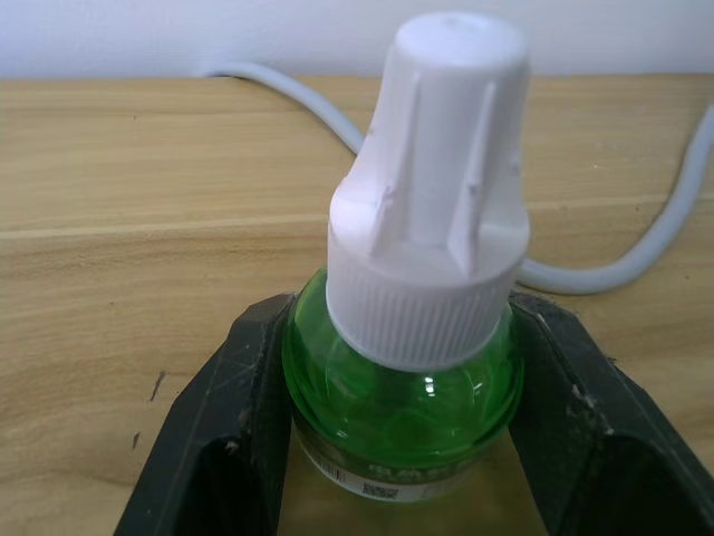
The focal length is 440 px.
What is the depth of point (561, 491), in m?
0.066
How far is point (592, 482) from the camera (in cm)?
6.2
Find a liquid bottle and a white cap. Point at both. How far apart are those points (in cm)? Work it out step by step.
Liquid bottle: at (403, 365), depth ≈ 6.3 cm
White cap: at (427, 239), depth ≈ 5.8 cm
Difference across the image ≈ 1.8 cm
Depth difference = 6.3 - 5.8 = 0.5 cm
Straight-line distance = √(difference across the image² + depth difference²) = √(1.8² + 0.5²) = 1.9 cm
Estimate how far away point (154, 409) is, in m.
0.094
